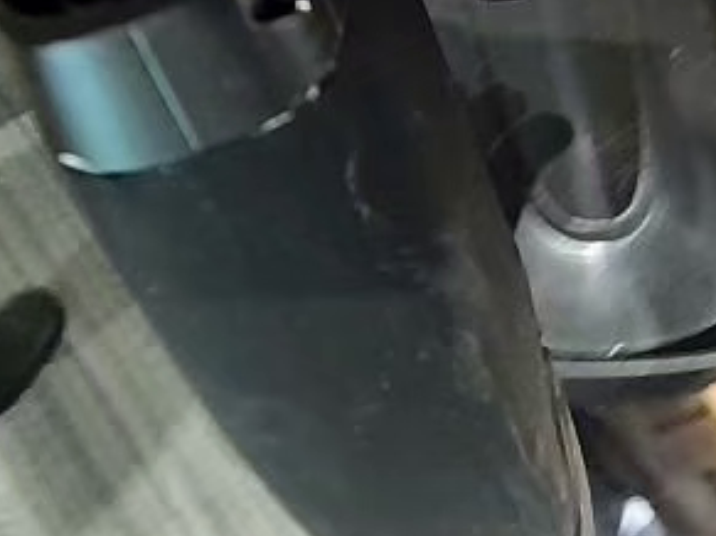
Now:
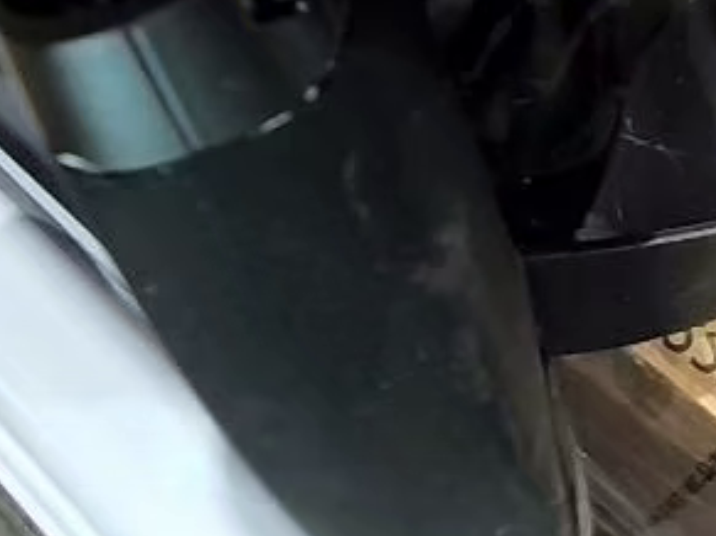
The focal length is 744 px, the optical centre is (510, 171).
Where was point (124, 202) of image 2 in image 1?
on the gripper
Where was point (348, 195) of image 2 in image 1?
on the gripper
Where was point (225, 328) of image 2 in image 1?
on the gripper
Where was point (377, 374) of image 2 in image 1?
on the gripper
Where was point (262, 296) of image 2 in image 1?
on the gripper
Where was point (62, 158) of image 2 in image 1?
on the gripper
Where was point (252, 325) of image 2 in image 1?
on the gripper
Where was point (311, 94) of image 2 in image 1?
on the gripper
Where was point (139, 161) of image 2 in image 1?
on the gripper
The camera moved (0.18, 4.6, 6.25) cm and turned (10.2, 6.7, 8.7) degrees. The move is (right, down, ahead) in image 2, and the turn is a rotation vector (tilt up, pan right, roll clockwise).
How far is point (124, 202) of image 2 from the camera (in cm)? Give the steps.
In image 1: it moves with the camera, so can't triangulate
Estimated depth: about 5.7 cm
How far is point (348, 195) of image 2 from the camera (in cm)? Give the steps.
In image 1: it moves with the camera, so can't triangulate
Estimated depth: about 5.9 cm
